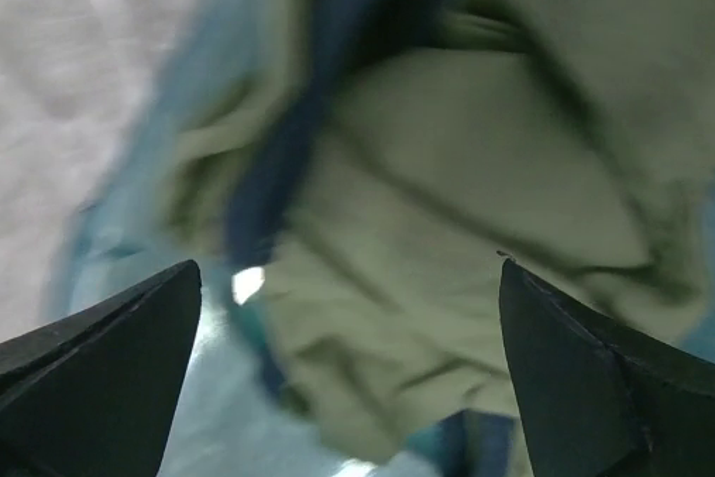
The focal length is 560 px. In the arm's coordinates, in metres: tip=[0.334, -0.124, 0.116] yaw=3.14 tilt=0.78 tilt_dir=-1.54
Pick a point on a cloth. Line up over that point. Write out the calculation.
Cloth: at (619, 43)
Going straight down, the gripper lands at: (358, 246)
Error right in the picture ≈ 0.078 m
Error up in the picture ≈ 0.065 m
Picture right, in the arm's axes = (cos(yaw), sin(yaw)) = (cos(3.14), sin(3.14)) = (-1.000, 0.002)
Picture up, in the arm's axes = (-sin(yaw), cos(yaw)) = (-0.002, -1.000)
Move = error right × picture right + error up × picture up = 0.078 × (-1.000, 0.002) + 0.065 × (-0.002, -1.000) = (-0.078, -0.065) m
Goal = tip + move = (0.334, -0.124) + (-0.078, -0.065) = (0.256, -0.189) m
Length of the move = √((-0.078)² + (-0.065)²) = 0.102 m
Lined up to begin with (within 0.02 m)? 0.102 ≥ 0.02, so no
